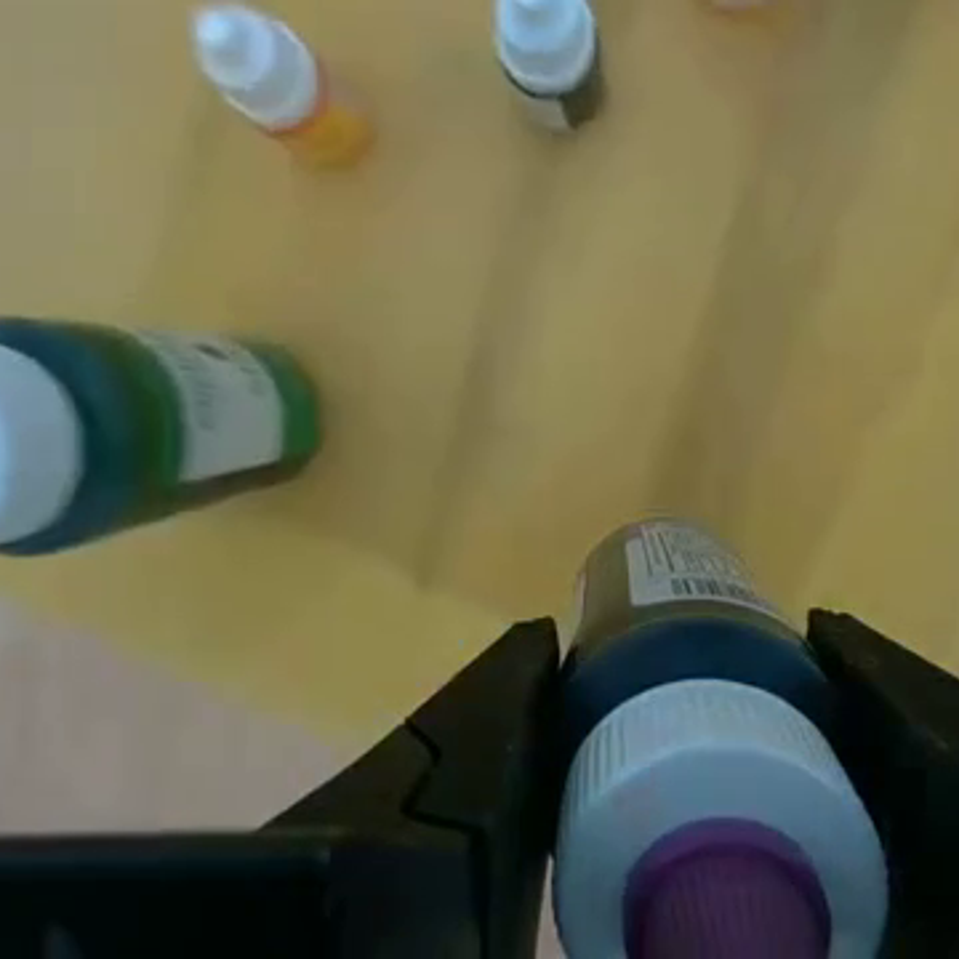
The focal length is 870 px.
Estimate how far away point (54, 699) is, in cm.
21.1
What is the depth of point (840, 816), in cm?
6.9
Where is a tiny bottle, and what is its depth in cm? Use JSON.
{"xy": [257, 62], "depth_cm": 14.9}
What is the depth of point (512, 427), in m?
0.200
